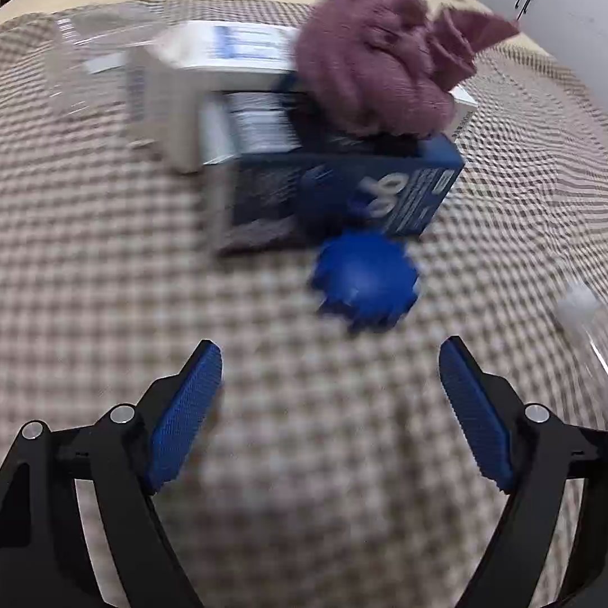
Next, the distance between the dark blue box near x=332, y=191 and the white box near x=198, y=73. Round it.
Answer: Roughly 3 in.
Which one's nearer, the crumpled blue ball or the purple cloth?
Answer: The purple cloth.
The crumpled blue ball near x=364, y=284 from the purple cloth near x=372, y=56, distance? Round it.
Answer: Roughly 4 in.
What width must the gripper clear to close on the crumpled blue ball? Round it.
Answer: Roughly 2 in.
